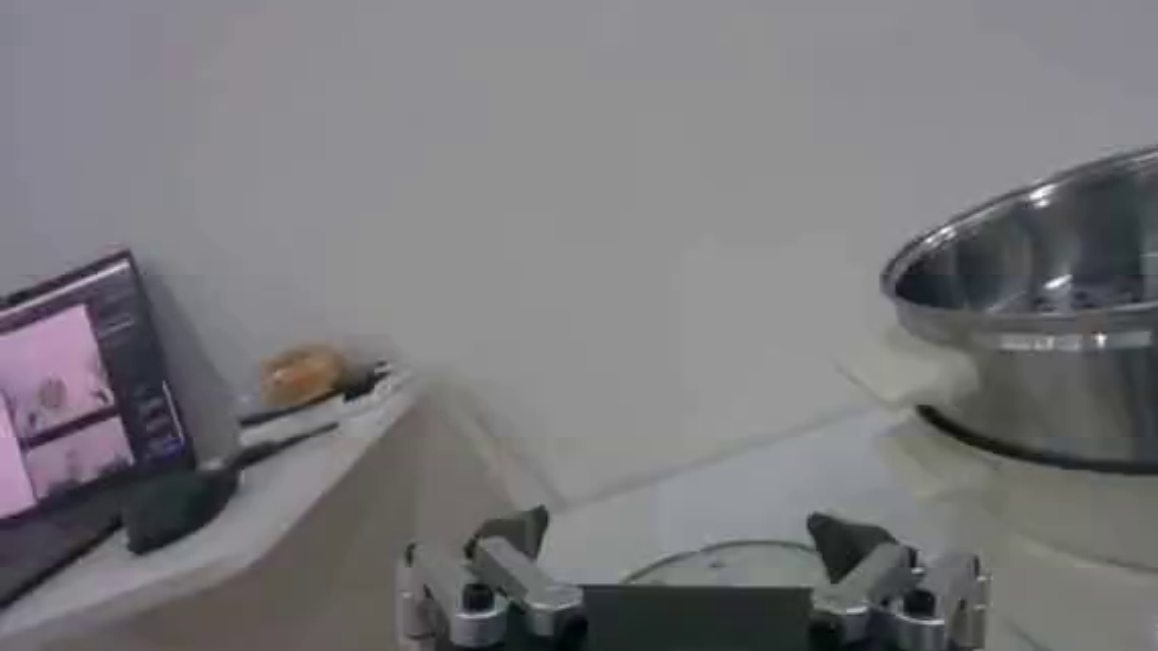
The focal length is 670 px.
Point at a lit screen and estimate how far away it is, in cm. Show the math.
Position in the image: (72, 401)
Edge pixels: (37, 288), (94, 481)
Size in the image = sqrt((94 - 37)**2 + (481 - 288)**2) = 201 px
Real size ~ 22.6 cm
Depth = focal length * real size / size in the image = 670 * 22.6 / 201 = 75.3 cm
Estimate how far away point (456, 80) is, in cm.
67.5
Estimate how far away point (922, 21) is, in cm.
62.5
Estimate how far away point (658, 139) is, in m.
0.675
